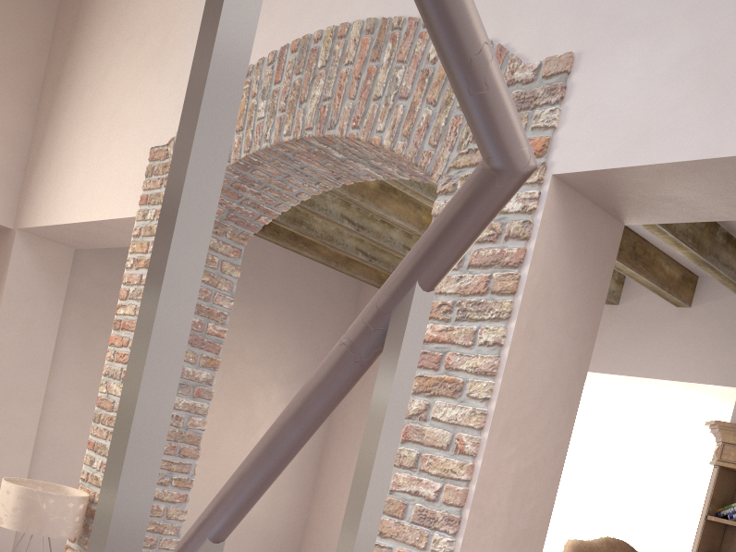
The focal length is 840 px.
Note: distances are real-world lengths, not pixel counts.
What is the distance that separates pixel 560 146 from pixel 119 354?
2610 mm

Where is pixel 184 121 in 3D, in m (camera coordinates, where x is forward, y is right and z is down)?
(0.71, -0.14, -0.11)

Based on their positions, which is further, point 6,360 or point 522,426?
point 6,360

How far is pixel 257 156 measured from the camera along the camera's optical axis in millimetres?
3818

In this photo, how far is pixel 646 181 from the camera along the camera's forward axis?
235 centimetres

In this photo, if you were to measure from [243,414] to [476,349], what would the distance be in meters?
4.88

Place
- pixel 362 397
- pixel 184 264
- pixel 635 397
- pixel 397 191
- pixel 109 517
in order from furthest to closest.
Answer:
1. pixel 362 397
2. pixel 635 397
3. pixel 397 191
4. pixel 184 264
5. pixel 109 517

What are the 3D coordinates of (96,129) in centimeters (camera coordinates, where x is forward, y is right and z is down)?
(527, -152, -77)

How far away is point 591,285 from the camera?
2.63m

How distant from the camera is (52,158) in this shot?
574 cm

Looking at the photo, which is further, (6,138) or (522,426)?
(6,138)

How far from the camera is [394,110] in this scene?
312cm

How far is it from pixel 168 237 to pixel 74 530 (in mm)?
3669

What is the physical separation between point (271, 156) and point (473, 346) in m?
1.63

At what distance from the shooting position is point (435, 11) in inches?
33.5

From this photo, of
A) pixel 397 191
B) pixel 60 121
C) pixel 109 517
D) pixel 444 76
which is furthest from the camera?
pixel 60 121

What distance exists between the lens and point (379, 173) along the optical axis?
12.1ft

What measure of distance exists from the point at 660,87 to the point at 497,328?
0.73 m

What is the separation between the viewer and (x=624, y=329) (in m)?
5.58

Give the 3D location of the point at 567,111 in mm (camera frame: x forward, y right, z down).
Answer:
(2527, 559, -442)

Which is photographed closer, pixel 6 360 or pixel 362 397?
pixel 6 360

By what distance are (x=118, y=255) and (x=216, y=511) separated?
18.4ft

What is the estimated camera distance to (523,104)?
104 inches
